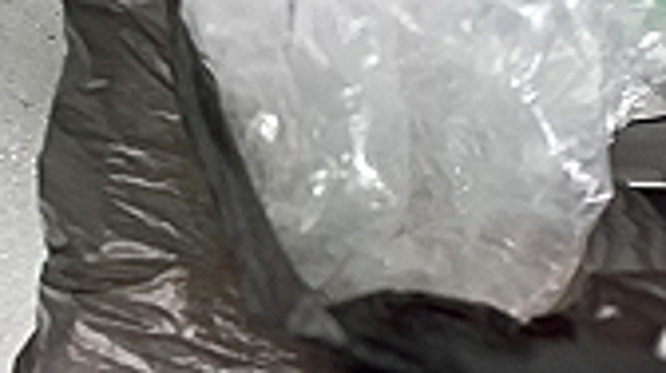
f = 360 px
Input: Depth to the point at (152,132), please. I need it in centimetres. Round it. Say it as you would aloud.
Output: fifteen centimetres
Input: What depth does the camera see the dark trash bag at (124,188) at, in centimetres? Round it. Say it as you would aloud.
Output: fifteen centimetres
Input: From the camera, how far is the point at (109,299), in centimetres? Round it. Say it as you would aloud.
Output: fourteen centimetres
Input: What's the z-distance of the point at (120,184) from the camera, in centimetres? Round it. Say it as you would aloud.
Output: fifteen centimetres
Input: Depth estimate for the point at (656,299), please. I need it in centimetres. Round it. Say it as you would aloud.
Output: twelve centimetres
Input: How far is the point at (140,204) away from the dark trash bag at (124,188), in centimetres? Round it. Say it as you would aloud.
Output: one centimetre
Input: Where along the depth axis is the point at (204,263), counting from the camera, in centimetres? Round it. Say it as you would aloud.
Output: fifteen centimetres
